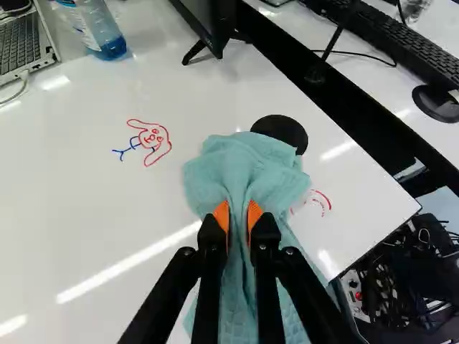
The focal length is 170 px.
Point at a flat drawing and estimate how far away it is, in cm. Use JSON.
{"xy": [153, 137], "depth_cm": 26.7}
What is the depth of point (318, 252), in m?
0.197
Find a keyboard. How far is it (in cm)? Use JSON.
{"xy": [386, 42], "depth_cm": 32.5}
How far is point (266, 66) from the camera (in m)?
0.336
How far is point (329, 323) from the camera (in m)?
0.081
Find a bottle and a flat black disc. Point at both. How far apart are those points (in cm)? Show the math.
Bottle: pixel (100, 28), depth ≈ 30.0 cm
Flat black disc: pixel (283, 130), depth ≈ 26.9 cm
Offset across the image ≈ 37.6 cm
Depth offset = 30.0 - 26.9 = 3.1 cm
Total distance = √(offset across the image² + depth offset²) = √(37.6² + 3.1²) = 37.7 cm
